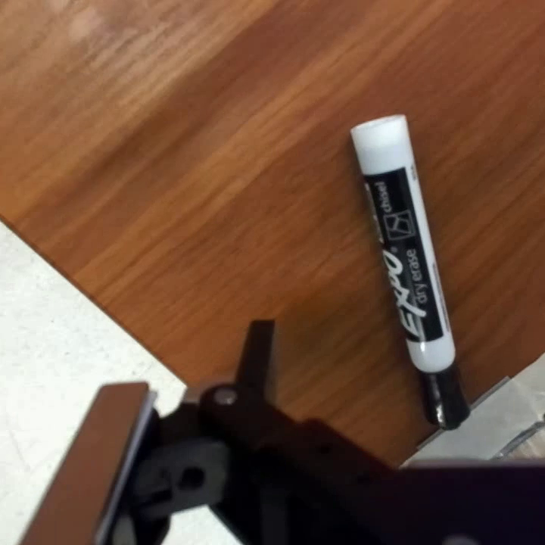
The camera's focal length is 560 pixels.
Query: Measured side to side, is the marker seen at 405,242 larger than 4 cm?
Result: No.
